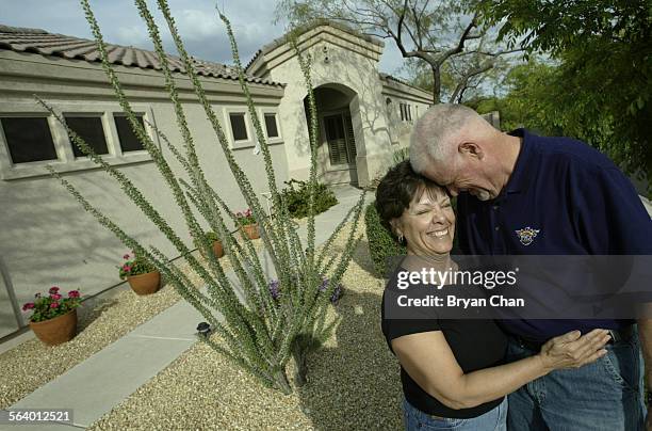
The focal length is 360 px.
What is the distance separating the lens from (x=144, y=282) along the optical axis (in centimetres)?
617

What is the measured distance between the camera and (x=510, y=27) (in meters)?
3.80

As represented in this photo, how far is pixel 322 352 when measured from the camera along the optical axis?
386cm

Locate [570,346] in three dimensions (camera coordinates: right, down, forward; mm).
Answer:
(912, 487, 1353)

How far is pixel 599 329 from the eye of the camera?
1.38 metres

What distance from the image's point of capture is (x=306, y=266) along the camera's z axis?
3.14m

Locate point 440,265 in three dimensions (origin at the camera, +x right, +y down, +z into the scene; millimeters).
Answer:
(495, 214, 1567)

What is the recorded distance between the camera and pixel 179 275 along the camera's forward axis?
290cm

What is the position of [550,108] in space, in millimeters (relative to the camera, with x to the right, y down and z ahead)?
(2508, -1197, 4055)

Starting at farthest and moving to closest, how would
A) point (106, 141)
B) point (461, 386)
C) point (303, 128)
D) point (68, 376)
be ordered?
point (303, 128) → point (106, 141) → point (68, 376) → point (461, 386)

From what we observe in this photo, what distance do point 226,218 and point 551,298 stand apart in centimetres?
866

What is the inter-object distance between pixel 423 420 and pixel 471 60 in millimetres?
25364

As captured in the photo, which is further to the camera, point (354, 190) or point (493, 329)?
point (354, 190)

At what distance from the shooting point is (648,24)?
346cm

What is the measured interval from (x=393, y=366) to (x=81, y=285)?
5.23 meters

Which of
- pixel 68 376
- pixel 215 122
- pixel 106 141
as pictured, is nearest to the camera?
pixel 215 122

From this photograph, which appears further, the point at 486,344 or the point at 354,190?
the point at 354,190

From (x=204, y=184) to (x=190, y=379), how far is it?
2219 mm

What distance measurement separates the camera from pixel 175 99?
2348 mm

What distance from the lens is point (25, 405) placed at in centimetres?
363

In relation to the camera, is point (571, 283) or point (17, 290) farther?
point (17, 290)

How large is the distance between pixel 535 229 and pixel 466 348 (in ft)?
1.78

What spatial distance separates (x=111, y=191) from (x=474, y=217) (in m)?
6.60
